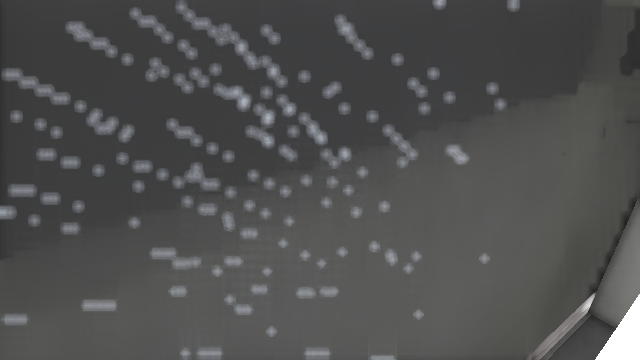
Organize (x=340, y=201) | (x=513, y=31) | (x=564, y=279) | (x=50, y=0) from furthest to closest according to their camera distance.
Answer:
(x=564, y=279) > (x=513, y=31) > (x=340, y=201) > (x=50, y=0)

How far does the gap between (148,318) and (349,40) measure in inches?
7.25

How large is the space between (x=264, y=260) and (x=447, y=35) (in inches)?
7.39

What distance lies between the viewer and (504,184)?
23.8 cm

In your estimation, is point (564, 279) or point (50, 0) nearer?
point (50, 0)

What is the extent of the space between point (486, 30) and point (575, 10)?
4.75 inches

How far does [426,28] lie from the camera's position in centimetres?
14.2

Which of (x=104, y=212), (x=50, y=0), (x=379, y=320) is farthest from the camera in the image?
(x=379, y=320)

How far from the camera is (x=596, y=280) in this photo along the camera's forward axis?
0.567 metres

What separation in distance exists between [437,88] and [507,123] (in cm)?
10.2

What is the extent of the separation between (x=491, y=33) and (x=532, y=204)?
0.740 ft

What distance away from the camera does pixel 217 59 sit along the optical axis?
0.331 ft

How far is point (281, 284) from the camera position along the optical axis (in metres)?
0.153

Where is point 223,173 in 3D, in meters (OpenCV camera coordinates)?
(-0.049, -0.003, 0.116)

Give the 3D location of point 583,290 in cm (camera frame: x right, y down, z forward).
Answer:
(62.3, 26.1, 53.9)

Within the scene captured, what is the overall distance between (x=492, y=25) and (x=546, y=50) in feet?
0.273

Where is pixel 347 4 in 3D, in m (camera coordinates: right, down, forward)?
(0.014, -0.090, 0.117)

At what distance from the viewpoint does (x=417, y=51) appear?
0.473 feet

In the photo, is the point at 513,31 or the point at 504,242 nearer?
the point at 513,31

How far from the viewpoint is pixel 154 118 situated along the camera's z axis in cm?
9.8

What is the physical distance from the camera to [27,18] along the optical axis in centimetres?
7.5

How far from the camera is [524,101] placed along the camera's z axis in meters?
0.210

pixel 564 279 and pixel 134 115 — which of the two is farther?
pixel 564 279
